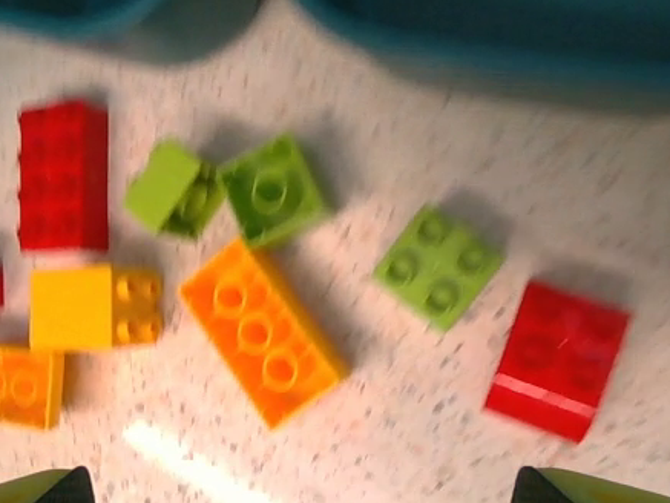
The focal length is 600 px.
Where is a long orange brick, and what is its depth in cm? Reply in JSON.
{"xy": [261, 332], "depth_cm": 21.6}
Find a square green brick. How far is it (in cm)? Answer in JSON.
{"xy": [437, 266], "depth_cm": 19.7}
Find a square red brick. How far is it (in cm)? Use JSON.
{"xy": [560, 358], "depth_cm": 18.4}
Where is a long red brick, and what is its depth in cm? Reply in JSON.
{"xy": [63, 175], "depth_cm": 24.9}
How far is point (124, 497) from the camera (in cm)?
25.4
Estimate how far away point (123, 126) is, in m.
0.26
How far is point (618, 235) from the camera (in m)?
0.20
